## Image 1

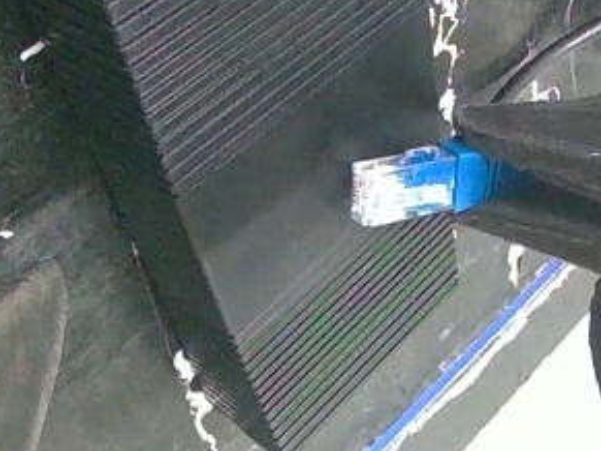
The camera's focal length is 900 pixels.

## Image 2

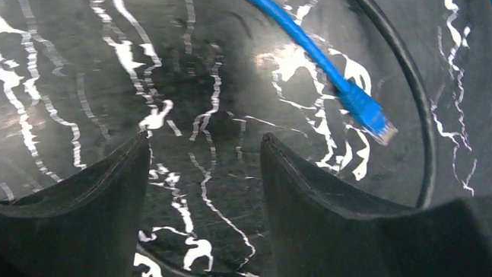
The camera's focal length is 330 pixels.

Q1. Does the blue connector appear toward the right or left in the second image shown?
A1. right

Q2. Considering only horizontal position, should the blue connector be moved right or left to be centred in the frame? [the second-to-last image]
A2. left

